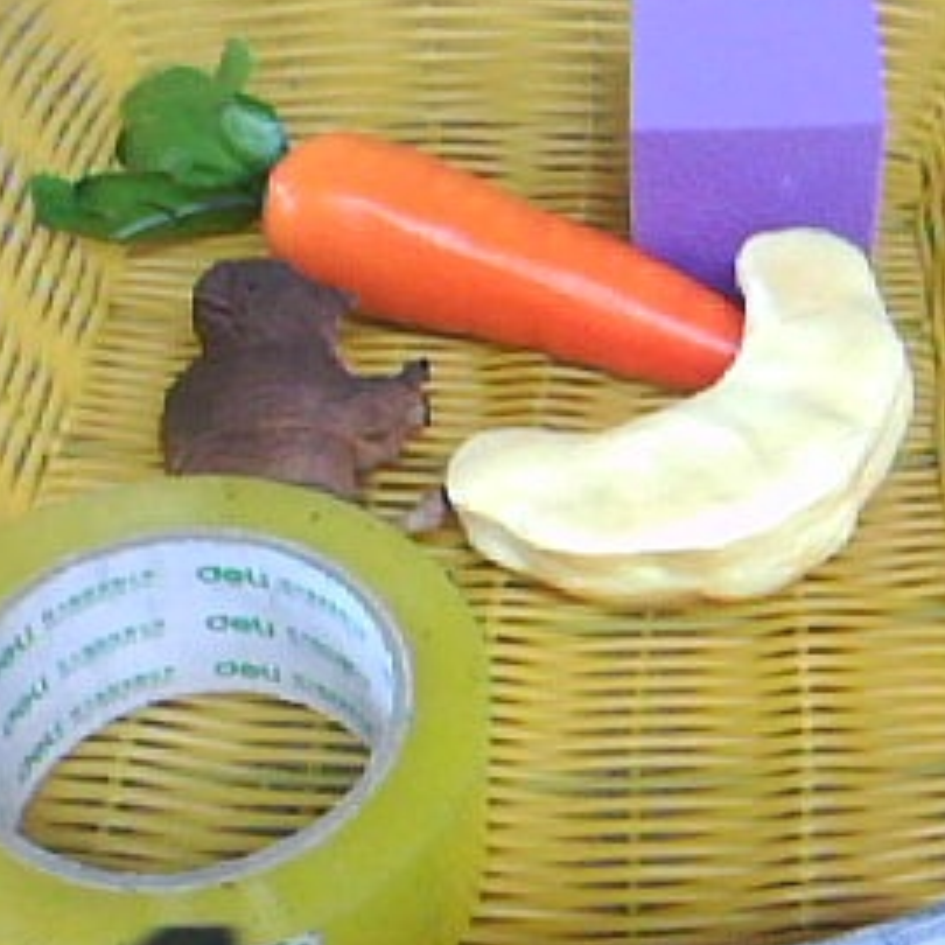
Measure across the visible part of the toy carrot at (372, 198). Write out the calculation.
Actual size ≈ 15.4 cm
Endpoints: (125, 128), (724, 299)
Apparent size = √((724 − 125)² + (299 − 128)²) = 623 px
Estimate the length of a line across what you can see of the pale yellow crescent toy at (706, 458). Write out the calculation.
Actual size ≈ 9.5 cm
Endpoints: (537, 577), (892, 328)
Apparent size = √((892 − 537)² + (577 − 328)²) = 434 px
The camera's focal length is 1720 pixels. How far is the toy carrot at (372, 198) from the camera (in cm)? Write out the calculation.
Depth = focal length × actual size ÷ apparent size = 1720 × 15.4 ÷ 623 = 42.5 cm
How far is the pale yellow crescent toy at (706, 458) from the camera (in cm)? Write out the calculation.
Depth = focal length × actual size ÷ apparent size = 1720 × 9.5 ÷ 434 = 37.6 cm
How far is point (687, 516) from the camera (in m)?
0.357
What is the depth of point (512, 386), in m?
0.418
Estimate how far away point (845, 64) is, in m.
0.402
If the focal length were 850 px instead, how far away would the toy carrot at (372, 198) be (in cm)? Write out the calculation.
Depth = focal length × actual size ÷ apparent size = 850 × 15.4 ÷ 623 = 21.0 cm
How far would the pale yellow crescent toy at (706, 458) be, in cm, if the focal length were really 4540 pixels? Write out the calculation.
Depth = focal length × actual size ÷ apparent size = 4540 × 9.5 ÷ 434 = 99.4 cm
